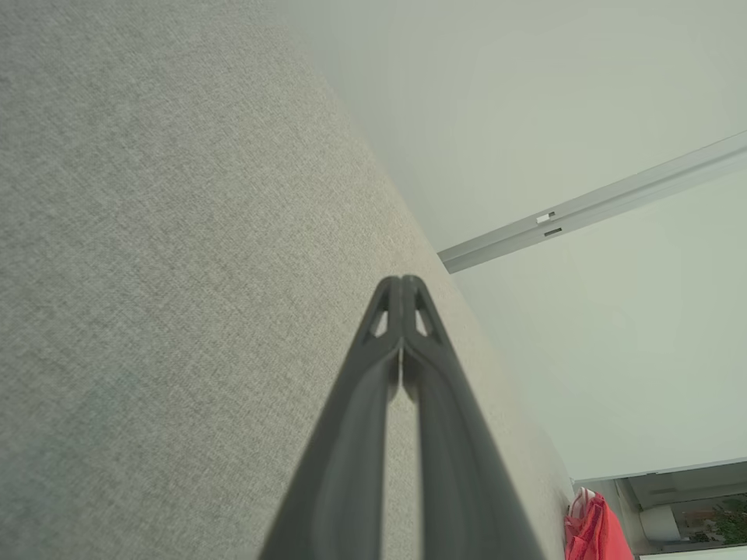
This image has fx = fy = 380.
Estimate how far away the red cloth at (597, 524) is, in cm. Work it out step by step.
Physical size ≈ 7.1 cm
Edges: (565, 524), (619, 524)
Size in the image = 619 − 565 = 54 px
Distance from the camera = focal length × physical size ÷ size in the image = 380 × 7.1 ÷ 54 = 50.0 cm
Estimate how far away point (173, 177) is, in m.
0.178
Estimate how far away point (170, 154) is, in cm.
18.1
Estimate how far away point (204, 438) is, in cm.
15.1
